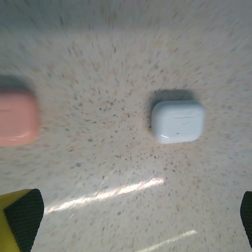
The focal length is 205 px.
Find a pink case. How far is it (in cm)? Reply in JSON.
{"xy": [3, 118], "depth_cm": 14.9}
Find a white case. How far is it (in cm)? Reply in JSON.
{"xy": [178, 121], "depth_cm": 20.5}
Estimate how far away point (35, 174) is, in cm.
18.5
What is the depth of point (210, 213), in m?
0.275
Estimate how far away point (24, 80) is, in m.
0.167
